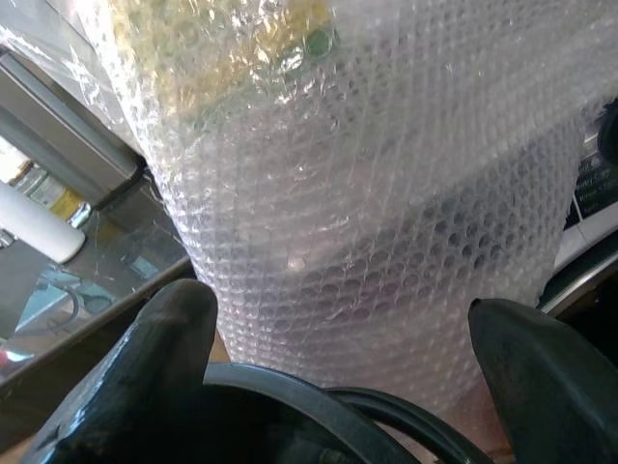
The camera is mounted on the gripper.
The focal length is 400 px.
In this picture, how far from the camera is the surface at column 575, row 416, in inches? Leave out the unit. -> 2.5
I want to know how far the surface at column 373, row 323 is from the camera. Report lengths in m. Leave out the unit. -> 0.169
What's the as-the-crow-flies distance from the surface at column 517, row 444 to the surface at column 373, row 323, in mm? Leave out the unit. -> 87
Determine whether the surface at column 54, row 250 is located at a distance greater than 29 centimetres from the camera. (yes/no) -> Yes.
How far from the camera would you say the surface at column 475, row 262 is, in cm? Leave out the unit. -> 16.8
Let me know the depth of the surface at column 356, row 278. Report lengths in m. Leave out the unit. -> 0.158
